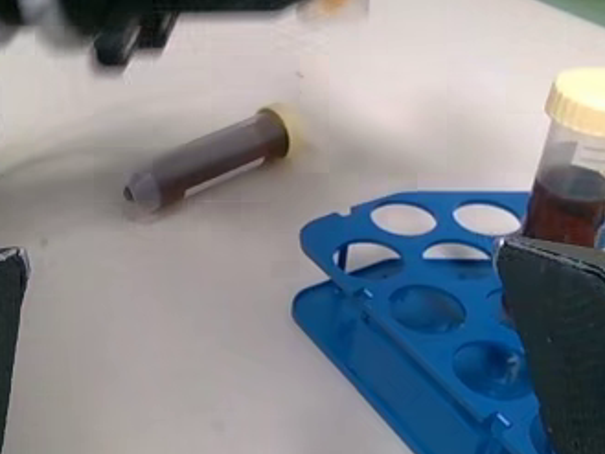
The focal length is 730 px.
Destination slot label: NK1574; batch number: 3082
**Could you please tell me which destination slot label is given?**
NK1574

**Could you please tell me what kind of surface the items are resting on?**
A plain white tabletop

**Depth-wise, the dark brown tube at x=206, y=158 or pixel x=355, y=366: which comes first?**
Pixel x=355, y=366

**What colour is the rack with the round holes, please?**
The rack with the round holes is blue.

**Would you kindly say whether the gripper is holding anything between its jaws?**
No, the gripper's jaws appear to be open, with nothing held between them.

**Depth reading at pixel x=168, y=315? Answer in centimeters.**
About 32.1 cm

